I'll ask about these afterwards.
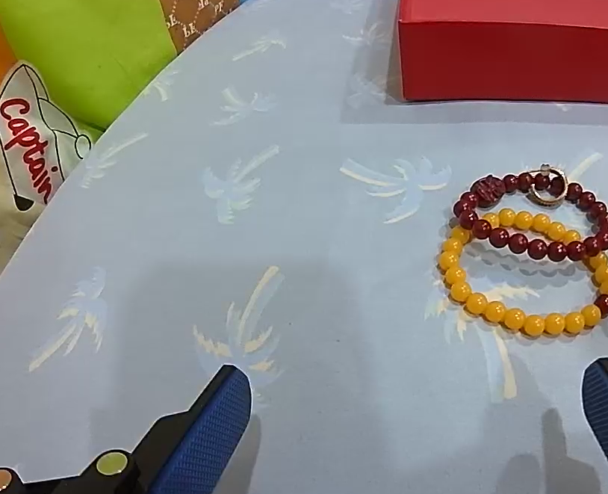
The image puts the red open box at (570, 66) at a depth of 20.2 cm.
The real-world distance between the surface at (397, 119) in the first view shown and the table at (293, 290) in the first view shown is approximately 11.8 cm.
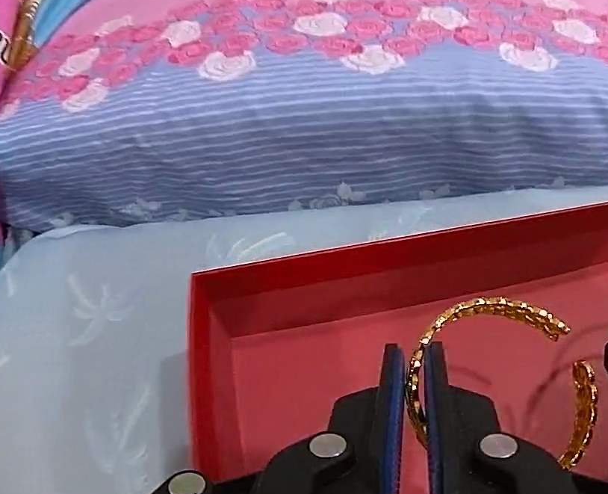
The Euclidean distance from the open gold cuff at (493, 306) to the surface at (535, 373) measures 5.9 cm.
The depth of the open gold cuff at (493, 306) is 13.6 cm.
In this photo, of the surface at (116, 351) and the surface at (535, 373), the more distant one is the surface at (116, 351).
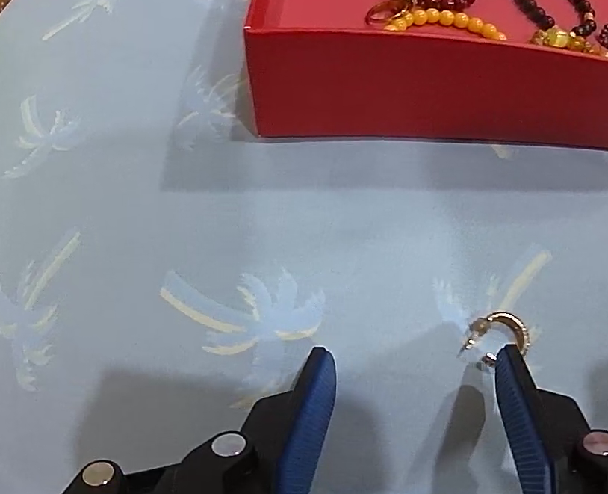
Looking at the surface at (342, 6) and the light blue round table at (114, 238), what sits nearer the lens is the light blue round table at (114, 238).
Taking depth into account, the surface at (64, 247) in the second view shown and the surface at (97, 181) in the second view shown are 5.0 cm apart.
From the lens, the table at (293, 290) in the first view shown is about 17.6 cm away.
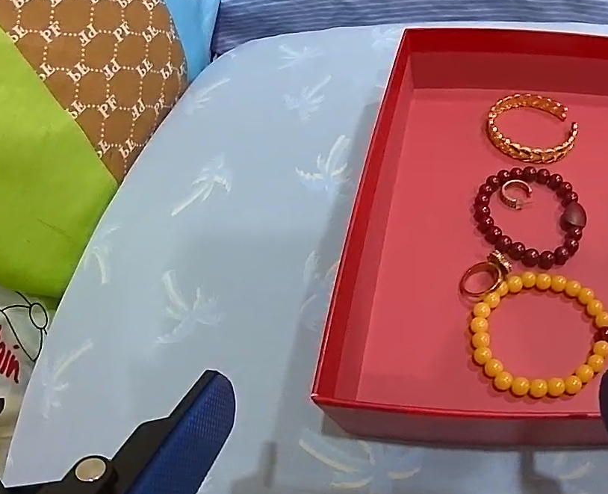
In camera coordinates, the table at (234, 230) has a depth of 26.9 cm.
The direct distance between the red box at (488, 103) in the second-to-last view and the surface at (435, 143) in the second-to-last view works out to 2.6 cm.
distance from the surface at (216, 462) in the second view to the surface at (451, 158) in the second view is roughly 20.9 cm
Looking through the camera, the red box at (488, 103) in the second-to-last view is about 14.2 cm away.
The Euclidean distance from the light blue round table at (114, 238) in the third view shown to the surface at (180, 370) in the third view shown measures 5.2 cm.
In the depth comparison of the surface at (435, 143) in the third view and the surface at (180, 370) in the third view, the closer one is the surface at (180, 370) in the third view.
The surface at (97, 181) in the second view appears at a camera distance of 28.0 cm.
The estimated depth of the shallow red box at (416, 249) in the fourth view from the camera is 22.3 cm.
